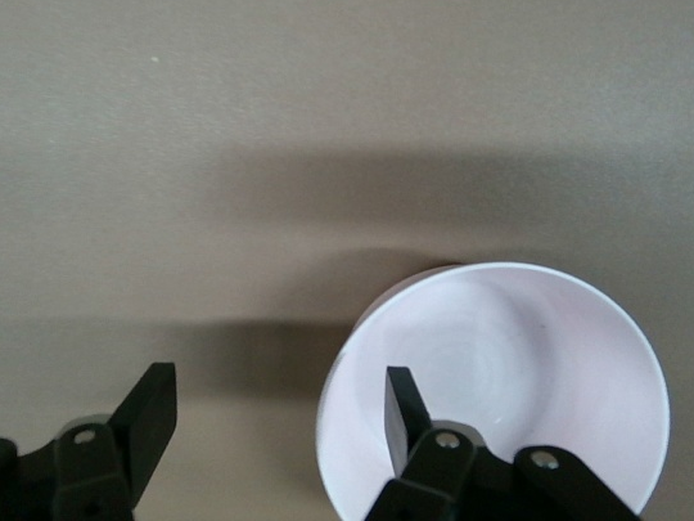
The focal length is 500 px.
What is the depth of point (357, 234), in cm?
20.0
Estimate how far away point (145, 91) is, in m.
0.193
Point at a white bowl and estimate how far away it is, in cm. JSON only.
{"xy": [519, 353], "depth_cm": 20.1}
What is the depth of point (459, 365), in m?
0.200
